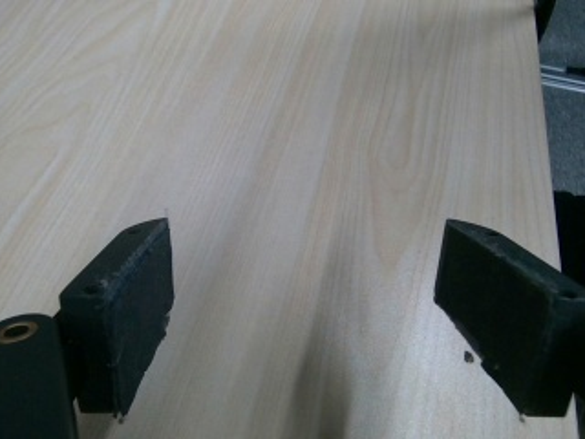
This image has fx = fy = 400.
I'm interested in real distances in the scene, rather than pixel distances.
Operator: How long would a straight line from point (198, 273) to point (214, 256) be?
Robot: Point (214, 256) lies at a distance from point (198, 273) of about 10 millimeters.
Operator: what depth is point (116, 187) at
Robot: From where the picture was taken, point (116, 187) is about 176 millimeters away.
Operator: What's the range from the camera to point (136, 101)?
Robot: From where the picture was taken, point (136, 101) is about 204 millimeters away.
